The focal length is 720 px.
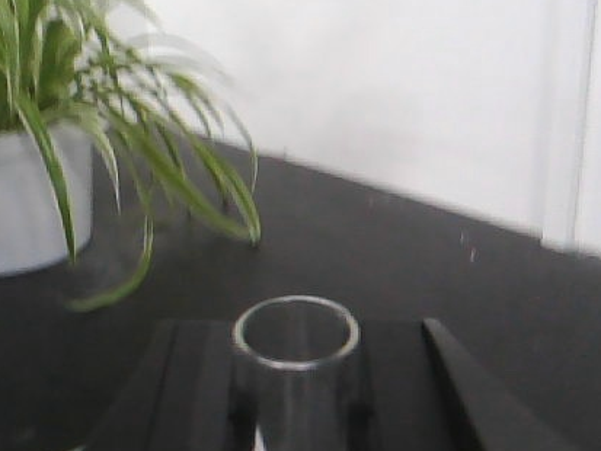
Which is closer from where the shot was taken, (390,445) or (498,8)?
(390,445)

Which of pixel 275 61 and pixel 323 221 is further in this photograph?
pixel 275 61

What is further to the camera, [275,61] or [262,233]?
[275,61]

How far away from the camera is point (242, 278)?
634 mm

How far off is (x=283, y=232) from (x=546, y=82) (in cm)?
28.8

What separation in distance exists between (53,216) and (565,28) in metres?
0.485

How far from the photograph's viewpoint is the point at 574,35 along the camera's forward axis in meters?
0.618

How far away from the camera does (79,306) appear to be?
595 millimetres

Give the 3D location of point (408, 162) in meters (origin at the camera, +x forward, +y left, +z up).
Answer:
(0.807, -0.121, 0.071)

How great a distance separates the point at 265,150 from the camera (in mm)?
1000

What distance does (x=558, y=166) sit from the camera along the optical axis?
2.178 ft

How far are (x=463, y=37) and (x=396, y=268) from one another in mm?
245

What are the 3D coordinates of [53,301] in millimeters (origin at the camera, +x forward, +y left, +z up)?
(601, 205, -63)

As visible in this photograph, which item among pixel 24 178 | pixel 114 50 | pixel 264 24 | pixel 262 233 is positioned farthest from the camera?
pixel 264 24

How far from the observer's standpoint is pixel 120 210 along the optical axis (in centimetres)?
78.8

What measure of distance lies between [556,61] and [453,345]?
1.949 feet

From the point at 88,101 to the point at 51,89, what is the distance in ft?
0.115

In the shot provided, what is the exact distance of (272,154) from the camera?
97.6 cm

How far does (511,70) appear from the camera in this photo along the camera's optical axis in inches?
26.65

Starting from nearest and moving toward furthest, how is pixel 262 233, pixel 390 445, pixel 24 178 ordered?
pixel 390 445 < pixel 24 178 < pixel 262 233

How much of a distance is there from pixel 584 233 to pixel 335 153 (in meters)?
0.327

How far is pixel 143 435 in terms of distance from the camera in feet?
0.282

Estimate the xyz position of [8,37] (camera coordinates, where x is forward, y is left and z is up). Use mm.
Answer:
(562, 232, 150)
